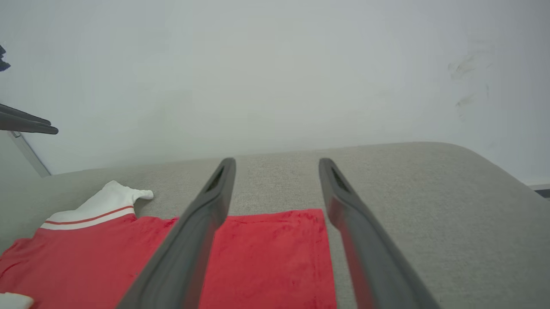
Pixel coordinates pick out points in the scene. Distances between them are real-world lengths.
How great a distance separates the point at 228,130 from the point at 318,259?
0.475 meters

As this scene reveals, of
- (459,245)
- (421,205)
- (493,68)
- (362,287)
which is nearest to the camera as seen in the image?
(362,287)

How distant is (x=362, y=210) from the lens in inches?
2.96

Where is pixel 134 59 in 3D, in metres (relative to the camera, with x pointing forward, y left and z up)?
(0.556, 0.371, 0.245)

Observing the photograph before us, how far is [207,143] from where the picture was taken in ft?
2.129

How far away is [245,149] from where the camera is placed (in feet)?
2.113

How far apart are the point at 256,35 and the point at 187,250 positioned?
0.534 meters

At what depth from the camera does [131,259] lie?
0.817ft

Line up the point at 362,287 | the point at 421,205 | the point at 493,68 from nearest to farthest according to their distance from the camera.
the point at 362,287, the point at 421,205, the point at 493,68

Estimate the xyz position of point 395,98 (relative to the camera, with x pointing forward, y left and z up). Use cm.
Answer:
(53.5, -31.2, 13.4)

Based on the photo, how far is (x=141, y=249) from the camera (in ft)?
0.852

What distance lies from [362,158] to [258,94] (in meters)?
0.315

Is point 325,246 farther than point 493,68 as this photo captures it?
No

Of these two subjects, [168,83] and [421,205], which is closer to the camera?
[421,205]

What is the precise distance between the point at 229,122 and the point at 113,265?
0.431 meters

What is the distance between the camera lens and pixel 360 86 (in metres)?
0.531

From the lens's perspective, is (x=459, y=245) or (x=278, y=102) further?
(x=278, y=102)

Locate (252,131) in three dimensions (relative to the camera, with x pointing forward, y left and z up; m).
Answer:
(0.615, 0.063, 0.058)

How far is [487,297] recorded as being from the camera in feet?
0.560

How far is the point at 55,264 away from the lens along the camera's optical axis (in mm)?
257

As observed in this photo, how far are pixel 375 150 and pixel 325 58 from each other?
9.98 inches

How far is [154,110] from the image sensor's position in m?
0.619

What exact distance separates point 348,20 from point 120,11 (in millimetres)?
548
